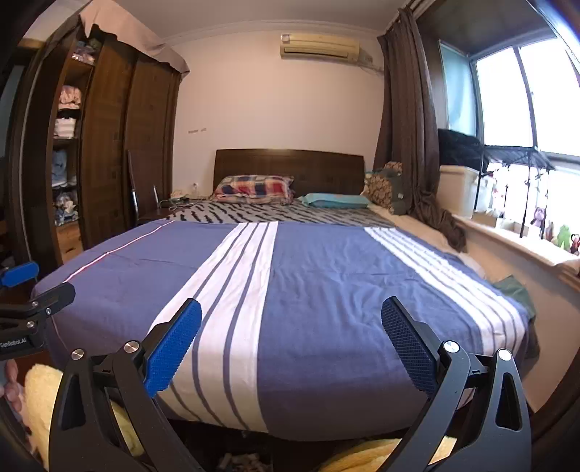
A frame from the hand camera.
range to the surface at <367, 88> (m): 1.83
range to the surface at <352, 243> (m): 0.87
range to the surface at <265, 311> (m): 0.40
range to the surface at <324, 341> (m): 0.33
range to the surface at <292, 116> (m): 1.98
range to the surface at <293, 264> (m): 0.63
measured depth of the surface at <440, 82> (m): 1.24
